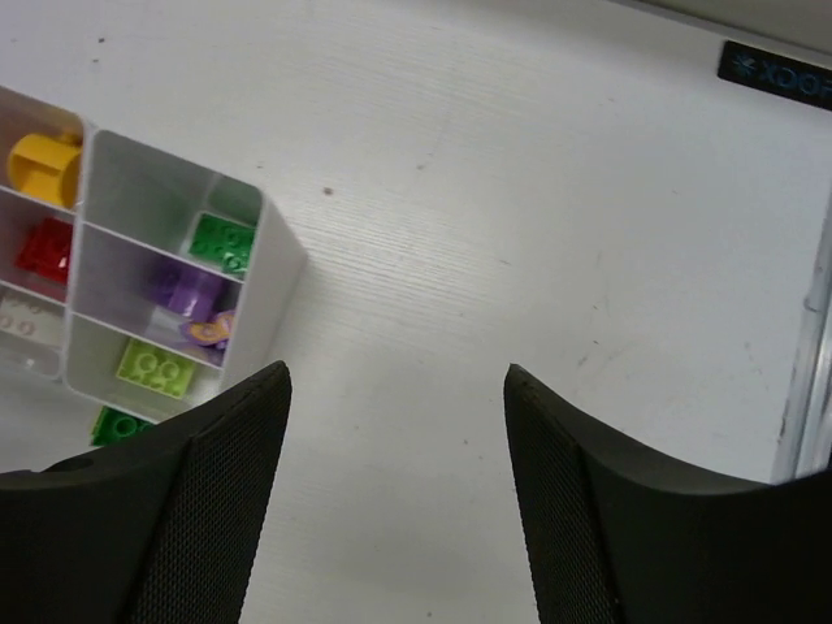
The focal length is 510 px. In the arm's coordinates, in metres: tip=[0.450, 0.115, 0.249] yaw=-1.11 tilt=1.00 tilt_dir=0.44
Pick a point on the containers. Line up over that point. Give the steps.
Containers: pixel (276, 280)
Going straight down, the gripper lands at: (398, 376)
Error right in the image ≈ -0.078 m
Error up in the image ≈ 0.060 m
Image right, in the arm's axes = (cos(yaw), sin(yaw)) = (cos(-1.11), sin(-1.11)) = (0.445, -0.896)
Image up, in the arm's axes = (-sin(yaw), cos(yaw)) = (0.896, 0.445)
Move = error right * image right + error up * image up = -0.078 * (0.445, -0.896) + 0.060 * (0.896, 0.445) = (0.019, 0.097) m
Target = tip + move = (0.450, 0.115) + (0.019, 0.097) = (0.469, 0.212) m
Distance to move = sqrt(0.019^2 + 0.097^2) = 0.099 m
Lined up before moving (within 0.02 m)? 0.099 >= 0.02, so no
